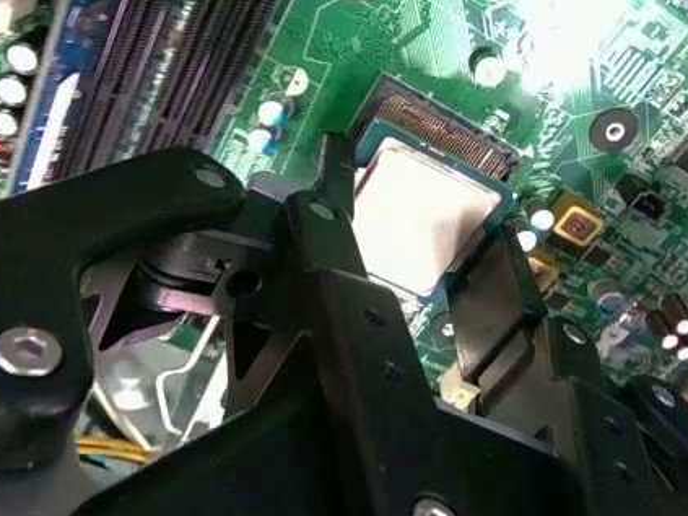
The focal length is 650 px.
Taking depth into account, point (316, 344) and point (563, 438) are 38 millimeters apart.
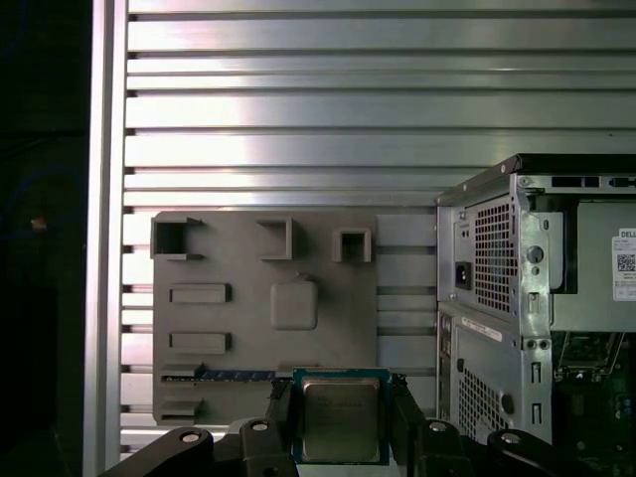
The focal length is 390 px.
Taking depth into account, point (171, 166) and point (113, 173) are 59 millimeters apart.
